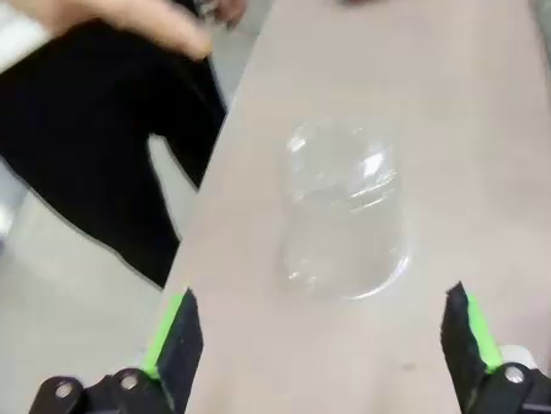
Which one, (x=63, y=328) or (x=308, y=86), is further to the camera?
(x=63, y=328)

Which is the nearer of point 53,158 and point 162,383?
point 162,383

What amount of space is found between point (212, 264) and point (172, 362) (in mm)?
198

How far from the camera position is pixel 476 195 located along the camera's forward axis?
30.4cm

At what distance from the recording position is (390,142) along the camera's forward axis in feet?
1.10

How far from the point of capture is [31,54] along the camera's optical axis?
0.35 m

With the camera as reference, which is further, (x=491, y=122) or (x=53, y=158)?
(x=53, y=158)

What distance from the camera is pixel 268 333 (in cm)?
28.3

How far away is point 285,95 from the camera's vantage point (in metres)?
0.37

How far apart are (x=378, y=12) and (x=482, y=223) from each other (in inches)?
9.37

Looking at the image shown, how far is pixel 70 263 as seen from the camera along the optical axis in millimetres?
1305

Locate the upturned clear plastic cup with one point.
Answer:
(343, 207)

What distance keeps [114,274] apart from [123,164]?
0.80 m

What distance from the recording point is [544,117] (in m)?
0.33

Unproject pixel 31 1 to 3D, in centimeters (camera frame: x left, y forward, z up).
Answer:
(12.6, 18.8, 10.2)

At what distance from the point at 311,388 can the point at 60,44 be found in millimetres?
367

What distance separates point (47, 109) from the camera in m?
0.41

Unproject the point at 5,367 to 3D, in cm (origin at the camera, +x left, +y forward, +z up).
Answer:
(85.8, 117.5, -51.6)
